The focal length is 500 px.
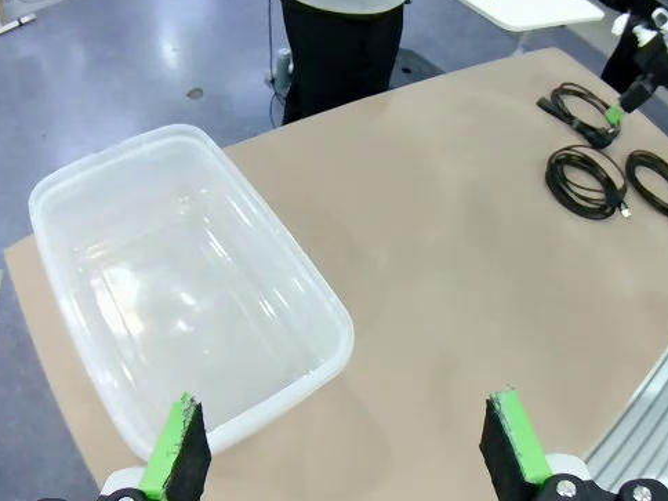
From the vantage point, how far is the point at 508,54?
263.4 centimetres

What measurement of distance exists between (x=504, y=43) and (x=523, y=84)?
2133 mm

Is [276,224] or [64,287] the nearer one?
[64,287]

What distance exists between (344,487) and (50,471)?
112.9 centimetres

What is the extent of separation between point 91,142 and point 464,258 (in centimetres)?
178.1

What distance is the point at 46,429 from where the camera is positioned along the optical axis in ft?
3.95

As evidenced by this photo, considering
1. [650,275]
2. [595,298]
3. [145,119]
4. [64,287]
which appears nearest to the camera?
[64,287]

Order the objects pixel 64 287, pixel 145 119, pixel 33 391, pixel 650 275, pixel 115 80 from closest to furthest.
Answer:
pixel 64 287 → pixel 650 275 → pixel 33 391 → pixel 145 119 → pixel 115 80

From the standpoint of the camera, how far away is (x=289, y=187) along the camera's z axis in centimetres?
65.3

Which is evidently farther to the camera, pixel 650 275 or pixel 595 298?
pixel 650 275

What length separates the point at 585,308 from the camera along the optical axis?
23.80 inches

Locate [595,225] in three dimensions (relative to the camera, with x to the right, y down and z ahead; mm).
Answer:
(402, -43, 701)

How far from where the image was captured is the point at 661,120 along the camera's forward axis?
8.499 feet

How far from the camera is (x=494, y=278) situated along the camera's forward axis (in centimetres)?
61.1

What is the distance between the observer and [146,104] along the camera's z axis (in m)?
2.06

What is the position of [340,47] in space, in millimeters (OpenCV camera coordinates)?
(11, -402, 938)

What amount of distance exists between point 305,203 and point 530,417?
0.38m

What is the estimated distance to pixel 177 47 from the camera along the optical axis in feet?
7.66

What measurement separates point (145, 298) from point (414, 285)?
1.016ft

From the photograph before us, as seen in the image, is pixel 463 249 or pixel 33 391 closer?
pixel 463 249

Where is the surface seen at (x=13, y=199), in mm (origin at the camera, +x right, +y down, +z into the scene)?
(-1250, -215, 1673)

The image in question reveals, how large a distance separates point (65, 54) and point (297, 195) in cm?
231.6

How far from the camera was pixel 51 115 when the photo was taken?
1958mm
